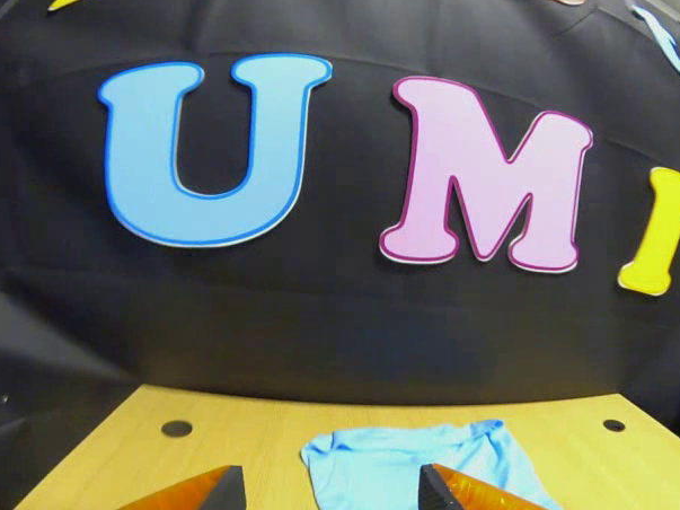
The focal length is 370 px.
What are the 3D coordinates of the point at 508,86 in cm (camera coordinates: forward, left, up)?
(46.8, -25.9, 31.3)

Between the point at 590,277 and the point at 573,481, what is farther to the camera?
the point at 590,277

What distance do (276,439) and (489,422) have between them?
0.38 metres

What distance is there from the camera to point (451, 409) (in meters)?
0.61

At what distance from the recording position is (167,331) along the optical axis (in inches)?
20.93

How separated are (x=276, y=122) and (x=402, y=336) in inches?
15.86

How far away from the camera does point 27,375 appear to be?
0.45 meters

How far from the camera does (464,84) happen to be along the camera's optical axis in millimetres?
465

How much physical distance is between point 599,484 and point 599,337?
0.32m

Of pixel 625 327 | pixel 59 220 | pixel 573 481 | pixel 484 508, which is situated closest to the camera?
pixel 484 508

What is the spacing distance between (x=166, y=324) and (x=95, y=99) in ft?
1.45

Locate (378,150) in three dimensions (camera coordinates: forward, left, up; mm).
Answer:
(473, -52, 163)

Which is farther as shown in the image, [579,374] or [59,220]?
[579,374]

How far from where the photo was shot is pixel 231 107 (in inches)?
17.71

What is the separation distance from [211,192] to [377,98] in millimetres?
270

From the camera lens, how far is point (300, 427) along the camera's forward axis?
1.804 ft

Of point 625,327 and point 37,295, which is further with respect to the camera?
point 625,327

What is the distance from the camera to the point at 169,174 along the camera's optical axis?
456 millimetres

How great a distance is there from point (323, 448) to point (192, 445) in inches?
8.44

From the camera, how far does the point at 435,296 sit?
523 mm

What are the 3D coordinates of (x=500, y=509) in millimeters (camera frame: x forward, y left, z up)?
(82, -55, -93)

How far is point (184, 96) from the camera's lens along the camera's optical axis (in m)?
0.44

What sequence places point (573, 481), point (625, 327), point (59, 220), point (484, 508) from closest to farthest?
point (484, 508), point (573, 481), point (59, 220), point (625, 327)
